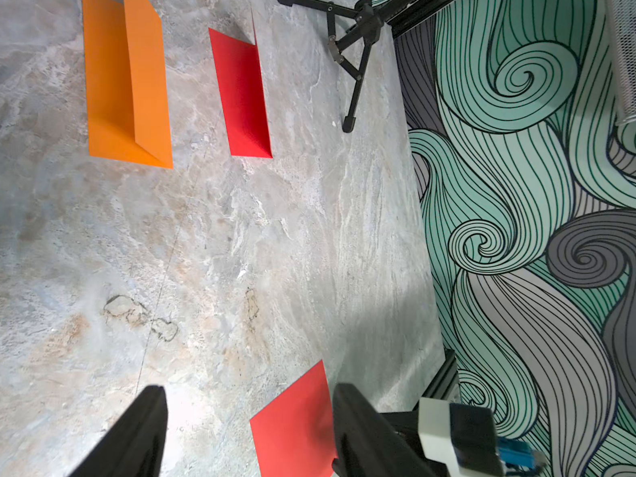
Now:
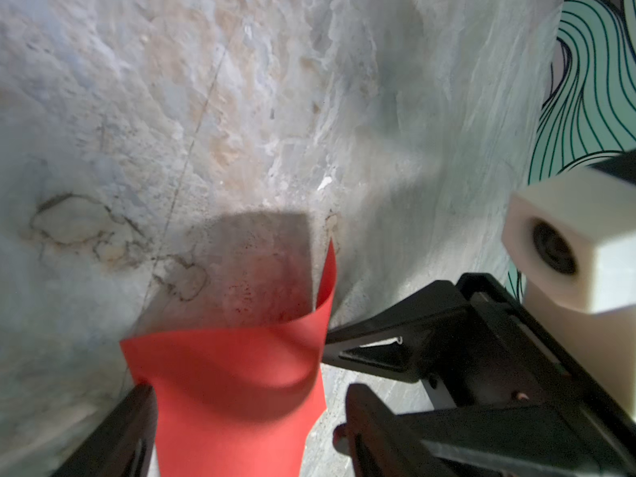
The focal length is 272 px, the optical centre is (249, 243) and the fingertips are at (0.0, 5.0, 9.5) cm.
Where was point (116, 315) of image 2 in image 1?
[135, 348]
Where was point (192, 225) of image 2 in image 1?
[169, 303]
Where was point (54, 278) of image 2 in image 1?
[111, 330]
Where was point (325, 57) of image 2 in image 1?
[231, 216]
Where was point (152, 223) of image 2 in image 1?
[150, 304]
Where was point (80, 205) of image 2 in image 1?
[122, 299]
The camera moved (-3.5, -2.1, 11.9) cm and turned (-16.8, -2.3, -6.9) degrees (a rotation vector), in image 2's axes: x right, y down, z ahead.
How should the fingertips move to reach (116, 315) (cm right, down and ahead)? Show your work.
In image 1: (135, 348)
Lens distortion: small, but non-square pixels can throw off triangulation
Depth by eye ≈ 8.8 cm
Right of the camera = (x - centre x) · depth / focal length = (116 - 249) · 8.8 / 272 = -4.3 cm
Down from the camera = (y - centre y) · depth / focal length = (315 - 243) · 8.8 / 272 = 2.3 cm
Offset = (right, down, depth) - fingertips = (-4.3, 2.3, 8.8) - (0.0, 5.0, 9.5) = (-4.3, -2.7, -0.7) cm
Between the fingers? no
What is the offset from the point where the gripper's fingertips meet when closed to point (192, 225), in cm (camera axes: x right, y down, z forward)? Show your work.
In image 1: (169, 303)
Lens distortion: small, but non-square pixels can throw off triangulation
Depth by eye ≈ 9.9 cm
Right of the camera = (x - centre x) · depth / focal length = (192 - 249) · 9.9 / 272 = -2.1 cm
Down from the camera = (y - centre y) · depth / focal length = (225 - 243) · 9.9 / 272 = -0.7 cm
Offset = (right, down, depth) - fingertips = (-2.1, -0.7, 9.9) - (0.0, 5.0, 9.5) = (-2.1, -5.7, 0.4) cm
Between the fingers? no
